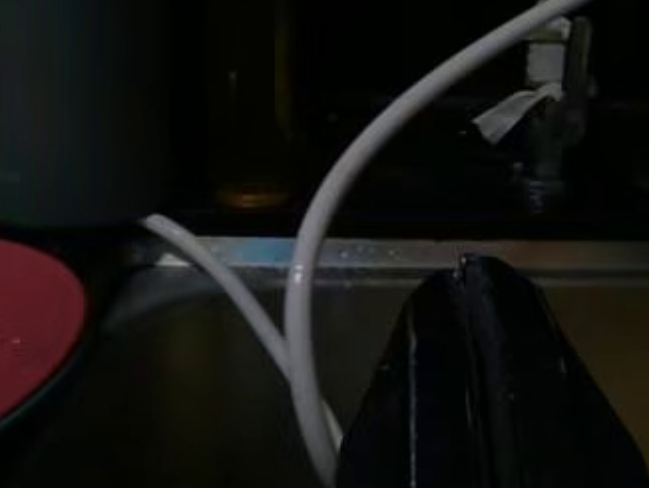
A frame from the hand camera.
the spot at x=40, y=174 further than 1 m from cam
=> no
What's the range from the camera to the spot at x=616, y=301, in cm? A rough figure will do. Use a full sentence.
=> The depth of the spot at x=616, y=301 is 48 cm.
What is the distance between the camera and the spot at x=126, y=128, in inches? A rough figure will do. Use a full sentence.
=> The spot at x=126, y=128 has a depth from the camera of 18 in.
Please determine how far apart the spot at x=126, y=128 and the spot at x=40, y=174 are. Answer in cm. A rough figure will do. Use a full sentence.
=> The distance separating the spot at x=126, y=128 and the spot at x=40, y=174 is roughly 5 cm.
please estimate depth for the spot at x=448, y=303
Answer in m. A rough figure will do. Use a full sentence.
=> The estimated depth of the spot at x=448, y=303 from the camera is 0.09 m.
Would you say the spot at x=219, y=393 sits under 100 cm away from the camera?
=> yes
